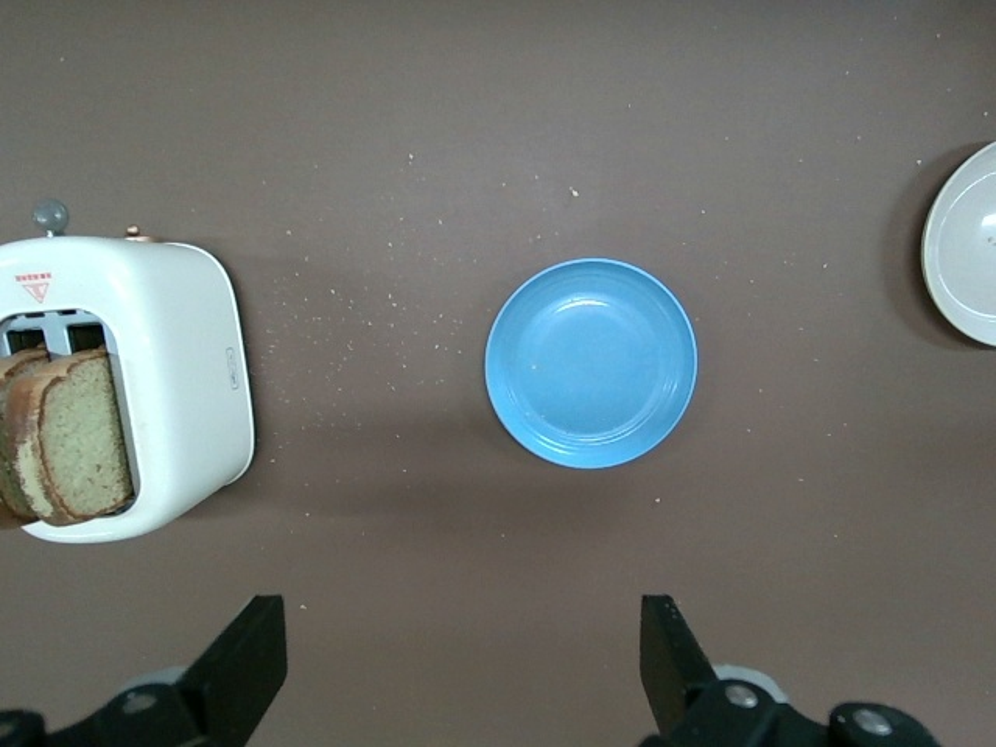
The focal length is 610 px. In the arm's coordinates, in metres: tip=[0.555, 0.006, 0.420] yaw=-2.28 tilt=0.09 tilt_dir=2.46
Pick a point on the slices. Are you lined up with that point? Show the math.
Slices: pixel (70, 452)
Going straight down, the gripper lands at: (491, 370)
Error right in the image: about -0.265 m
Error up in the image: about -0.017 m
Image right, in the arm's axes = (cos(yaw), sin(yaw)) = (cos(-2.28), sin(-2.28)) = (-0.651, -0.759)
Image up, in the arm's axes = (-sin(yaw), cos(yaw)) = (0.759, -0.651)
Move = error right * image right + error up * image up = -0.265 * (-0.651, -0.759) + (-0.017) * (0.759, -0.651) = (0.160, 0.212) m
New position = tip + move = (0.555, 0.006) + (0.160, 0.212) = (0.715, 0.218) m
Length of the move = sqrt(0.160^2 + 0.212^2) = 0.266 m
Lined up (within 0.02 m)? 0.266 >= 0.02, so no
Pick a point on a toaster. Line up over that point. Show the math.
Toaster: pixel (184, 374)
Going straight down, the gripper lands at: (491, 370)
Error right in the image: about -0.233 m
Error up in the image: about 0.018 m
Image right, in the arm's axes = (cos(yaw), sin(yaw)) = (cos(-2.28), sin(-2.28)) = (-0.651, -0.759)
Image up, in the arm's axes = (-sin(yaw), cos(yaw)) = (0.759, -0.651)
Move = error right * image right + error up * image up = -0.233 * (-0.651, -0.759) + 0.018 * (0.759, -0.651) = (0.165, 0.165) m
New position = tip + move = (0.555, 0.006) + (0.165, 0.165) = (0.720, 0.171) m
Length of the move = sqrt(0.165^2 + 0.165^2) = 0.233 m
Lined up before moving (within 0.02 m)? 0.233 >= 0.02, so no
